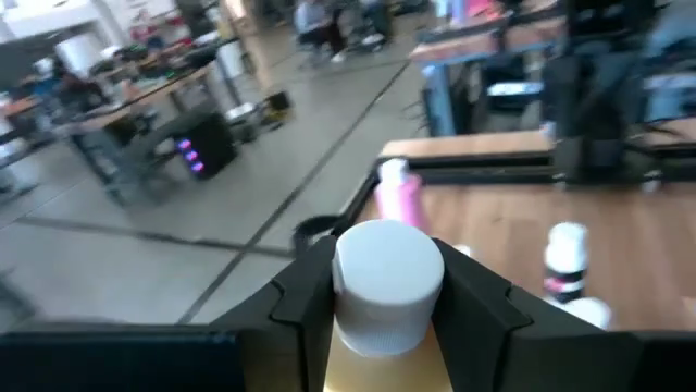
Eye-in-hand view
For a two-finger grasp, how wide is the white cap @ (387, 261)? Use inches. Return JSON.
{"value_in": 0.9}
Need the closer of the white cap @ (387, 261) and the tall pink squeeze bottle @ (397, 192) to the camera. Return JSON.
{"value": "white cap"}
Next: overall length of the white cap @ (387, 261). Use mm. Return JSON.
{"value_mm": 33}
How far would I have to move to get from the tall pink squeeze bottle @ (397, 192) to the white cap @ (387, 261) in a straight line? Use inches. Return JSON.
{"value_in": 12.8}
